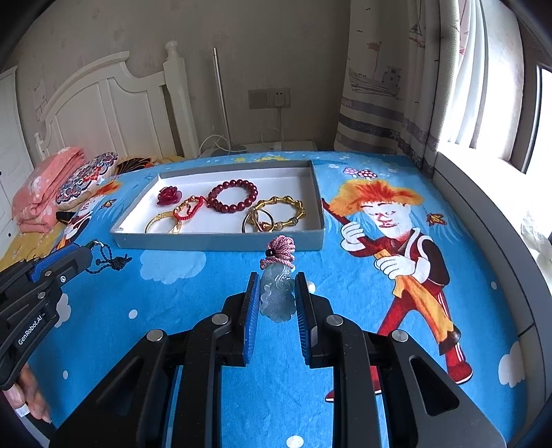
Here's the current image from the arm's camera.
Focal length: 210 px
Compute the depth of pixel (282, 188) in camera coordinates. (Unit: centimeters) 32.8 cm, roughly.
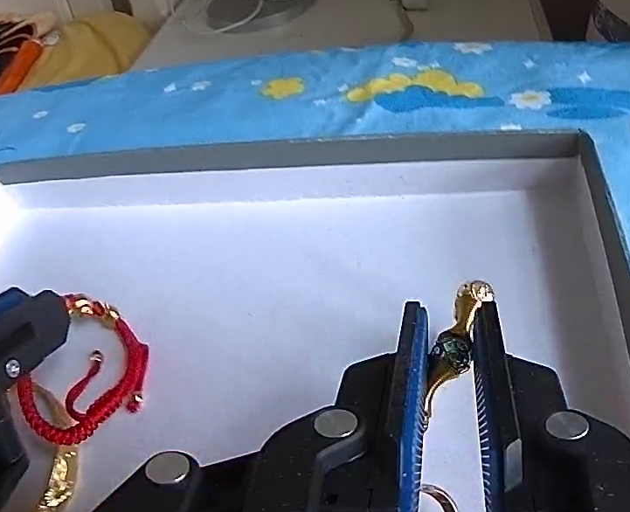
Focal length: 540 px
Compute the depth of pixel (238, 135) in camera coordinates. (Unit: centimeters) 25.5 cm, roughly.
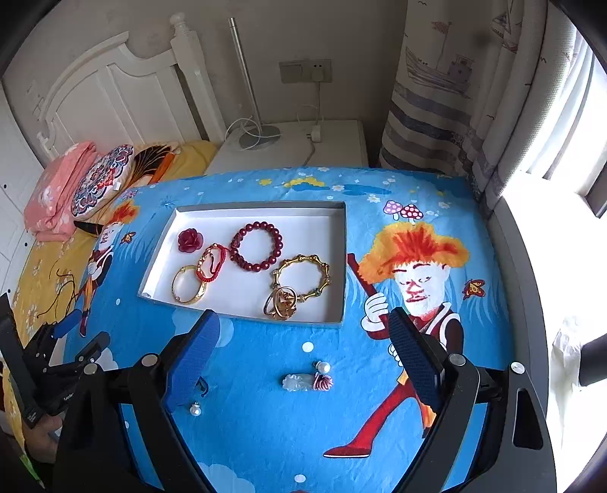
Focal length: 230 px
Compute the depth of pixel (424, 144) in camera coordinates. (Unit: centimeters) 46.1 cm, roughly.
